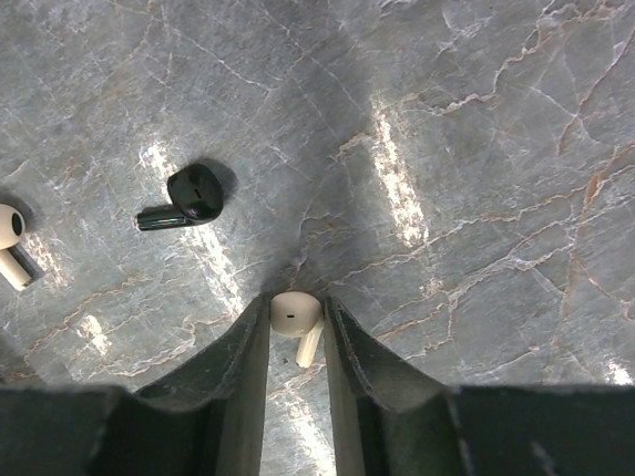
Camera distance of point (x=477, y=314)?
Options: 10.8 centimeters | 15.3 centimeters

15.3 centimeters

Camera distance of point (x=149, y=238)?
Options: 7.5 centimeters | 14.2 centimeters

14.2 centimeters

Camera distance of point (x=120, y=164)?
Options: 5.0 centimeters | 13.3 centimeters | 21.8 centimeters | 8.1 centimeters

13.3 centimeters

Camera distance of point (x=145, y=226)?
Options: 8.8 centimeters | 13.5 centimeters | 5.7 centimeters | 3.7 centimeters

13.5 centimeters

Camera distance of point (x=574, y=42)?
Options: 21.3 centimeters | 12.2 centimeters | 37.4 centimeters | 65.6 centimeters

12.2 centimeters

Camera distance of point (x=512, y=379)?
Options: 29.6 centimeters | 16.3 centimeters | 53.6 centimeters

16.3 centimeters

